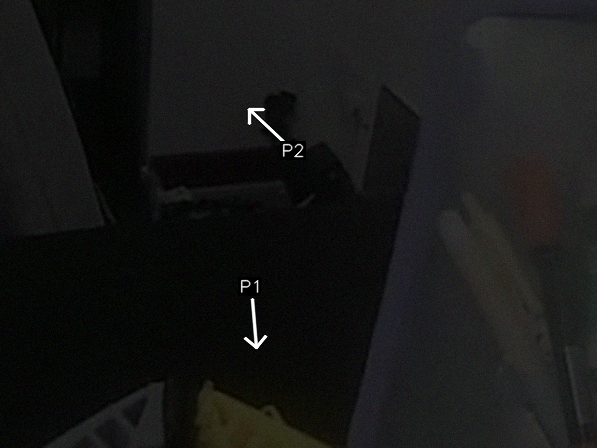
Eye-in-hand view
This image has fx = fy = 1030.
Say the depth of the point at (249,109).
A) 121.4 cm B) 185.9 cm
B
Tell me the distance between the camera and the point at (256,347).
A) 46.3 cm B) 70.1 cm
A
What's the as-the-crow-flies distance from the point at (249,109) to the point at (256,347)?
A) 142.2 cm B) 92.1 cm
A
